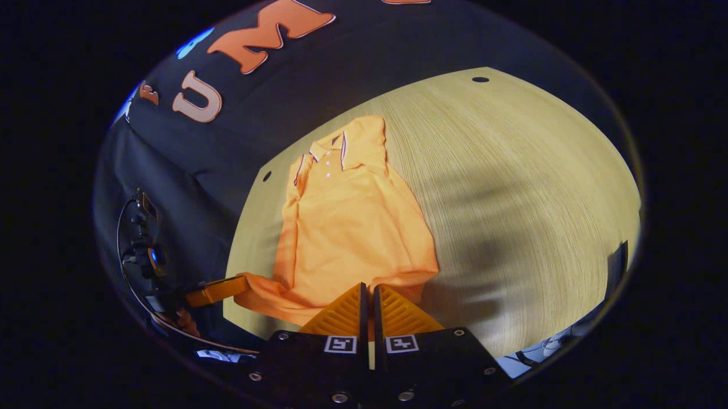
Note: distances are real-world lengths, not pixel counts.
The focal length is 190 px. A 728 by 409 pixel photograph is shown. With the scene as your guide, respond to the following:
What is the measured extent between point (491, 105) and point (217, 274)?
1413 millimetres

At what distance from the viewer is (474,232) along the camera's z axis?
181 millimetres

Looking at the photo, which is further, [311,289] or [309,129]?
[309,129]

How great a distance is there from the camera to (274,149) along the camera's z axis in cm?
70.3

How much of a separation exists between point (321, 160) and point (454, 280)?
1.344 ft

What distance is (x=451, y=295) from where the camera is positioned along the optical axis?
0.514 feet

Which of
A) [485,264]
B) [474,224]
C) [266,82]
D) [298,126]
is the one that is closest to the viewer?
[485,264]

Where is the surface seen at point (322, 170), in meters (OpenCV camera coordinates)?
(-0.096, -0.090, 0.414)

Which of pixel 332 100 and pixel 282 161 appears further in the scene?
pixel 282 161

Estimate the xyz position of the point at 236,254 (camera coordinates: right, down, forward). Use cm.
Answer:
(-39.3, 17.3, 45.1)

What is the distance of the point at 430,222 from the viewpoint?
0.716 ft

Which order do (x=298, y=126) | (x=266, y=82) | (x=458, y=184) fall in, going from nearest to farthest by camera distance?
1. (x=458, y=184)
2. (x=266, y=82)
3. (x=298, y=126)

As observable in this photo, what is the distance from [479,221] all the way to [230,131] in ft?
2.81

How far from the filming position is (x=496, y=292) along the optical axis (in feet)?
0.43

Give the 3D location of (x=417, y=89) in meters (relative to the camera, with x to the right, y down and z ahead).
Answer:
(0.160, -0.397, 0.439)

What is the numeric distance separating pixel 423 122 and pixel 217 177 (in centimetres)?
90.1

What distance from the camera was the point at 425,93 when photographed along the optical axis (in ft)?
1.32

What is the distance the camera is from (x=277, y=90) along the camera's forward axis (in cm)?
44.6

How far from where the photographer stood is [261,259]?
1.182ft

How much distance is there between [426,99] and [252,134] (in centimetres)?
64.7

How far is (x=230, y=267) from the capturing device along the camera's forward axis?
431 mm

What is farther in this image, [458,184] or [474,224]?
[458,184]

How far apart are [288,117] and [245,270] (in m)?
0.58
